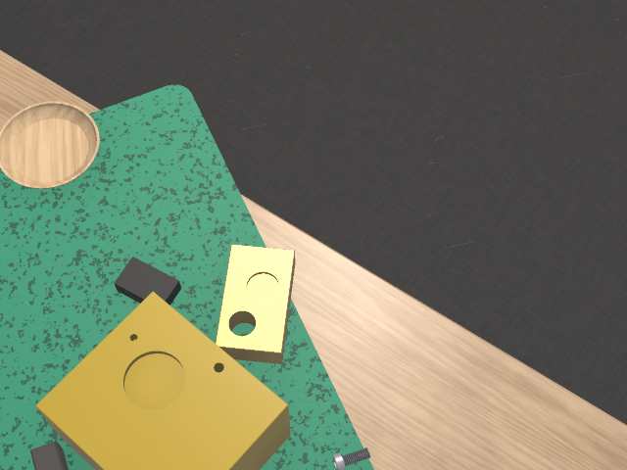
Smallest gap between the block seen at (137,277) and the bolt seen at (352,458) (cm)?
16.8
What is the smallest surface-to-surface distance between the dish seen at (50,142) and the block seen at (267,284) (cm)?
14.0
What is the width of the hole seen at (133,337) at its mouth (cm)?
0.5
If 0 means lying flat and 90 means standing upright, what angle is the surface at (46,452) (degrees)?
0
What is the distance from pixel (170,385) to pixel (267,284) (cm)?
12.1
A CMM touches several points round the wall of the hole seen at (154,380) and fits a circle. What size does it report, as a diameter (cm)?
4.1
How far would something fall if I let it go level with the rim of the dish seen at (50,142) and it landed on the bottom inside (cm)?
1.0
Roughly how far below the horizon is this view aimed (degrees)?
62
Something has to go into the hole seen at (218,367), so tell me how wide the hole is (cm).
0.7
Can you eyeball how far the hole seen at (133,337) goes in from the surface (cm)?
1.0
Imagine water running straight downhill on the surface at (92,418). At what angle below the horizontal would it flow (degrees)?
0
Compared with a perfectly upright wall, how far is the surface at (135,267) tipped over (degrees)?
90
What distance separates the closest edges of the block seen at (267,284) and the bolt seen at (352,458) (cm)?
7.9
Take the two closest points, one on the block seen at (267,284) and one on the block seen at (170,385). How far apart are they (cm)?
0.9
